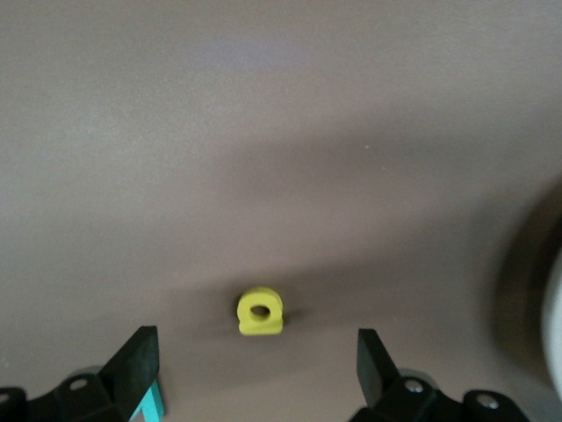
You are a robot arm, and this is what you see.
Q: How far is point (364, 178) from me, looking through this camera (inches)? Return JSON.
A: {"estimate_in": 6.9}
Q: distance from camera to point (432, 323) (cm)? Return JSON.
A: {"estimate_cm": 19.3}
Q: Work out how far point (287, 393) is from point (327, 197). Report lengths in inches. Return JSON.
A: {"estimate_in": 4.8}
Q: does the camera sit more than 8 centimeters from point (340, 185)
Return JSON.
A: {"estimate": true}
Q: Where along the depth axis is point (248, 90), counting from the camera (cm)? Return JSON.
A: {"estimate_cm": 16.8}
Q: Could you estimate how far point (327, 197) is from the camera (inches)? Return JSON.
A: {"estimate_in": 7.0}
